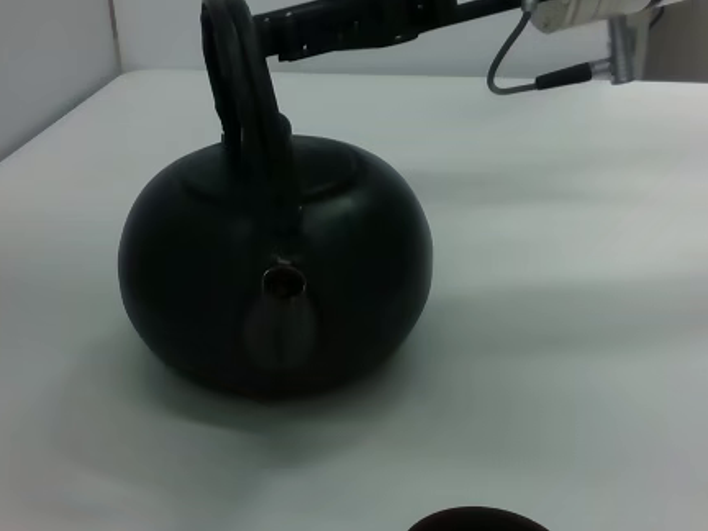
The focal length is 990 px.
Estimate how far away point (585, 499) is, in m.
0.355
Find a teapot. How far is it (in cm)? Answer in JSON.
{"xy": [272, 282], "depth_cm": 36.2}
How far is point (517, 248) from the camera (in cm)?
52.5
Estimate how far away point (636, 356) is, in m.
0.431
